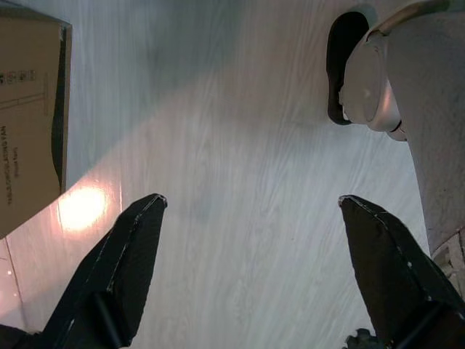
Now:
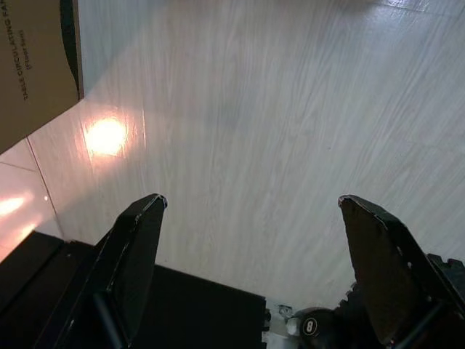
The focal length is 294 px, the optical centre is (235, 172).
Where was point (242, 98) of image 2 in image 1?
[212, 196]
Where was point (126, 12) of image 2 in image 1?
[110, 125]
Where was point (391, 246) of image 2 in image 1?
on the gripper
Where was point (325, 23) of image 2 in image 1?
[279, 138]
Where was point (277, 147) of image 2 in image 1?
[246, 238]
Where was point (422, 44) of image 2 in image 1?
[360, 155]
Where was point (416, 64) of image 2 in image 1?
[358, 170]
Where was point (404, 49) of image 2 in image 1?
[346, 158]
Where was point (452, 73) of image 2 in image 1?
[388, 178]
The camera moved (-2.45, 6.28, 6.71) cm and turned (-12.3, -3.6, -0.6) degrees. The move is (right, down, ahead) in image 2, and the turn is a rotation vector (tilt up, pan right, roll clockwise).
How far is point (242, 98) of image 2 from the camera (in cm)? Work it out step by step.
Same point in image 1: (212, 196)
Lens distortion: small
With the camera's turn undone = (212, 196) rotated by (12.3, 3.6, 0.6) degrees = (231, 132)
Disparity in y = 132 − 98 = 34 px
Pixels from centre = 132 − 172 = -40 px
Depth = (focal length × move down − pixels from centre × move ahead) ÷ disparity = (294 × 6.28 − (-40) × 6.71) ÷ 34 = (1846.32 − (-268.4)) ÷ 34 = 2114.72 ÷ 34 = 62.2 cm
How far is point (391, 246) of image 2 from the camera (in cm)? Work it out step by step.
Same point in image 1: it moves with the camera, so can't triangulate
Depth by eye ≈ 7.6 cm
